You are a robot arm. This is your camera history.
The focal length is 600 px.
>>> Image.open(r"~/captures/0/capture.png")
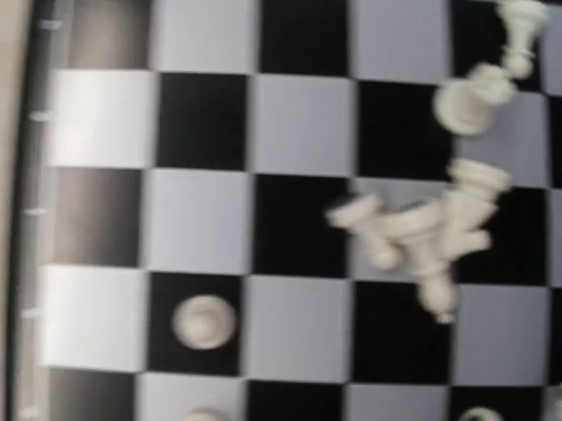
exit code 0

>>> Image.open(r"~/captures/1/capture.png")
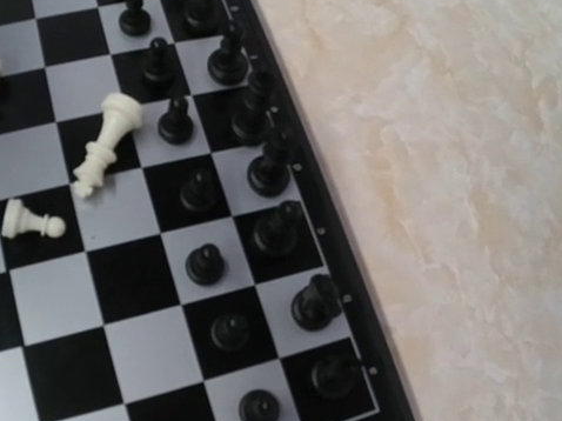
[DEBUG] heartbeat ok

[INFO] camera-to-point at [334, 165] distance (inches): 11.6
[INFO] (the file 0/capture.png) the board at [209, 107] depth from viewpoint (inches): 7.3
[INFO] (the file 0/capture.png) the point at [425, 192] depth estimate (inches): 7.3
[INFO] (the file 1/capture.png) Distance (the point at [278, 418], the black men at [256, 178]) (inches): 3.9
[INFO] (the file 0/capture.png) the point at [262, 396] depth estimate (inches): 6.9
